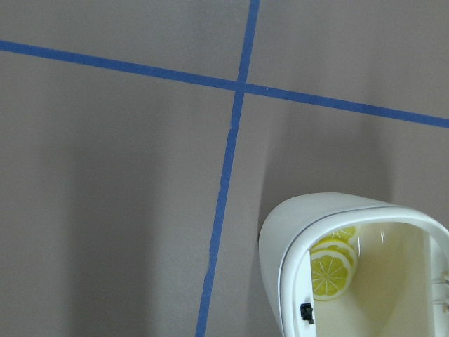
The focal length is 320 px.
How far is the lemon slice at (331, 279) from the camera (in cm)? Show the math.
Real size ≈ 5.4 cm
Edges: (330, 249), (333, 298)
Size in pixels = √((333 - 330)² + (298 - 249)²) = 49 px
Distance = focal length · real size / size in pixels = 320 · 5.4 / 49 = 35.3 cm
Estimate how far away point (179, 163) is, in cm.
34.6
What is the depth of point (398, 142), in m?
0.36
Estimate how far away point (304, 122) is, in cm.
35.3
